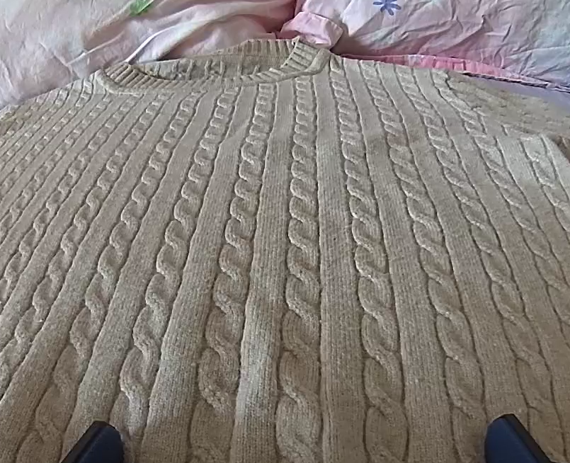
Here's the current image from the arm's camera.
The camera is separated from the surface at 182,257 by 17.1 centimetres.
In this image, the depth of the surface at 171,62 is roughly 38.7 centimetres.
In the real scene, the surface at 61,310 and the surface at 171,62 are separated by 30.6 centimetres, point to point.
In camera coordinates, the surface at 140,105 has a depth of 33.6 centimetres.
